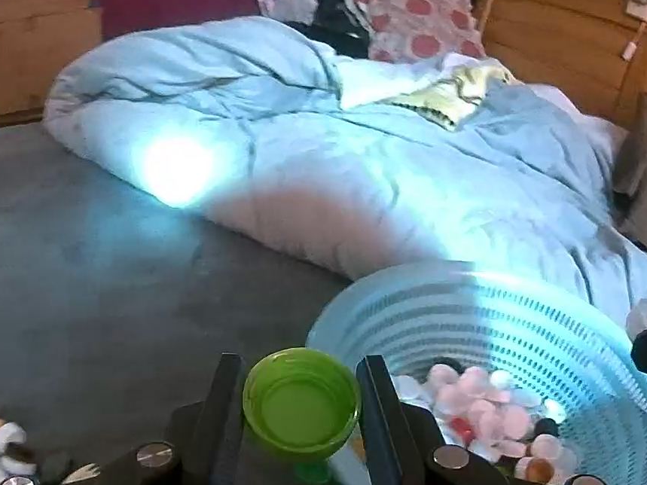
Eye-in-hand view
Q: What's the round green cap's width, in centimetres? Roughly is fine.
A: Roughly 3 centimeters.
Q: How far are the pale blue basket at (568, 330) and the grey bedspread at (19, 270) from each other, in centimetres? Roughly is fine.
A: Roughly 70 centimeters.
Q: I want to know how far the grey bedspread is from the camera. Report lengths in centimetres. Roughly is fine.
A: Roughly 56 centimeters.
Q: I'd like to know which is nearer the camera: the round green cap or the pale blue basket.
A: The round green cap.
